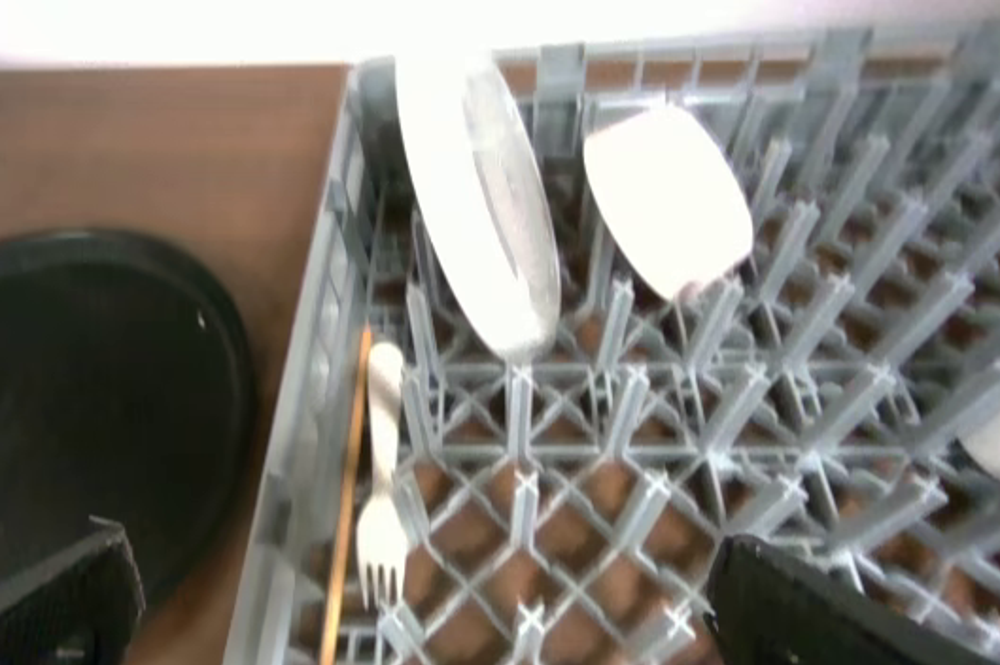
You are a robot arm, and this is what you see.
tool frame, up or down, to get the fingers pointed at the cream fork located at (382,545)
Down.
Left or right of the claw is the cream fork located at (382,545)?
Left.
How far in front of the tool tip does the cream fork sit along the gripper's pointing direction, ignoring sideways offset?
~16.6cm.
